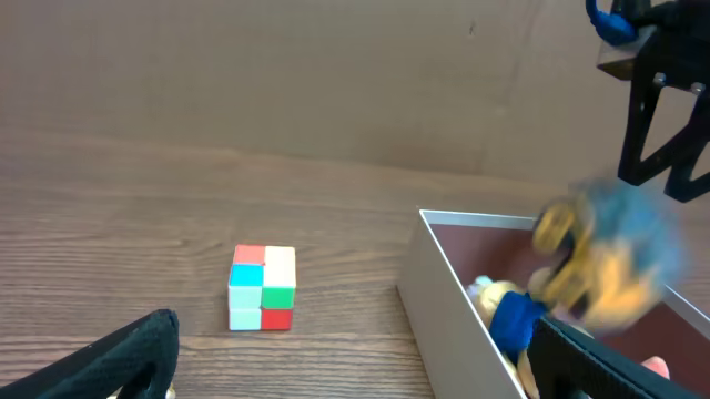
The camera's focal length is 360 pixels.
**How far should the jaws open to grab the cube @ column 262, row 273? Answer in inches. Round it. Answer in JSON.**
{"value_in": 2}

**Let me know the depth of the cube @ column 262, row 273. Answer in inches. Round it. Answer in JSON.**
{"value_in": 11}

